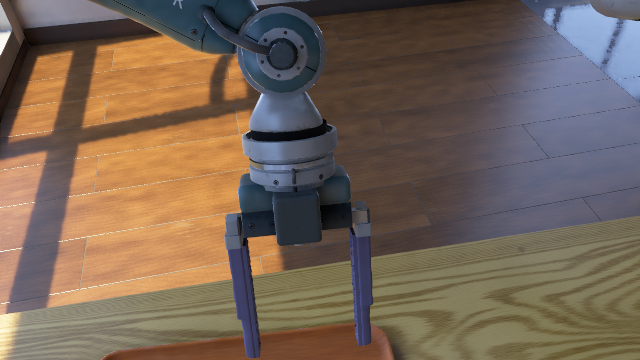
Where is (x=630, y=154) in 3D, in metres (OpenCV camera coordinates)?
(1.128, -0.093, 1.902)

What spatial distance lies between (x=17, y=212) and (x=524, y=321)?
1.723 meters

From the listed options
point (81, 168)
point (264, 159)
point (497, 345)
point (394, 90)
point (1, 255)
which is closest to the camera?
point (264, 159)

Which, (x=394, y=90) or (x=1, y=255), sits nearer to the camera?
(x=1, y=255)

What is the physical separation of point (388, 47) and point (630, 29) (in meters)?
1.209

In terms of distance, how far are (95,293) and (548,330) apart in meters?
1.318

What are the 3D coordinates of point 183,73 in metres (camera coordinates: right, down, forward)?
(-0.622, -0.485, 2.385)

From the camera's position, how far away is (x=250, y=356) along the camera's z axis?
42.5 centimetres

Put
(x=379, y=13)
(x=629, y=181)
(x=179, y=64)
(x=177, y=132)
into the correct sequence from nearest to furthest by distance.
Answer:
1. (x=629, y=181)
2. (x=177, y=132)
3. (x=179, y=64)
4. (x=379, y=13)

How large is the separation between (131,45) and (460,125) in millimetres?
1641

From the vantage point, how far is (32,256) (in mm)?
1623

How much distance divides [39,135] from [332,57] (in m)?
1.294

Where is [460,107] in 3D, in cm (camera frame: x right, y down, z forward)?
(57.4, -29.6, 214.0)

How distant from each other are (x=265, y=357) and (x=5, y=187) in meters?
1.692

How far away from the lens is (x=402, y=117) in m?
2.100

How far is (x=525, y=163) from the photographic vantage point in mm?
1880

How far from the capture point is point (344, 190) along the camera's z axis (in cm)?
37.9

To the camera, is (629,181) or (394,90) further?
(394,90)

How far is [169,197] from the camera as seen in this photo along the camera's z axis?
70.81 inches

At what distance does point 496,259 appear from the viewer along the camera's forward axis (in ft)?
2.086

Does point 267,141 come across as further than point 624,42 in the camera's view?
No

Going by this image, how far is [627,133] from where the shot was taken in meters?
1.990

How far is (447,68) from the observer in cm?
236.0
